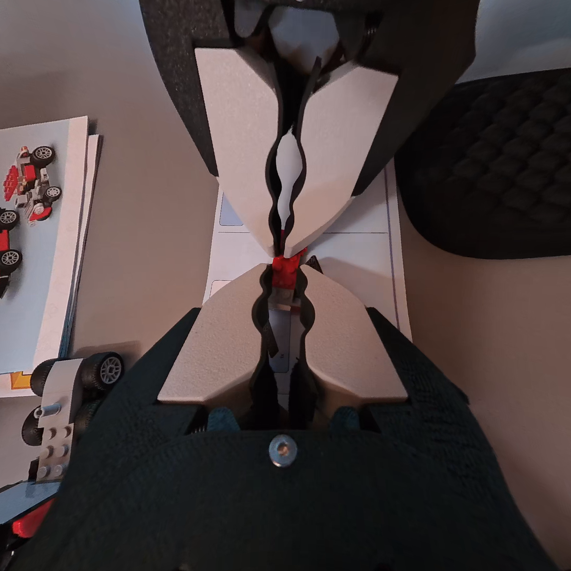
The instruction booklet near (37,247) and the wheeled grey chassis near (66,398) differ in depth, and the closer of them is the wheeled grey chassis.
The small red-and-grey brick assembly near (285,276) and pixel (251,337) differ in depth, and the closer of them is pixel (251,337).
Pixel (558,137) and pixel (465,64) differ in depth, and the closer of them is pixel (465,64).
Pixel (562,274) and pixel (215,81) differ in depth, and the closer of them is pixel (215,81).
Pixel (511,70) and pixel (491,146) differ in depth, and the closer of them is pixel (491,146).
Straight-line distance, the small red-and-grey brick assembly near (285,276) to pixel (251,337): 2.7 inches.
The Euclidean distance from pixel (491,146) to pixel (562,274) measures 3.4 inches.
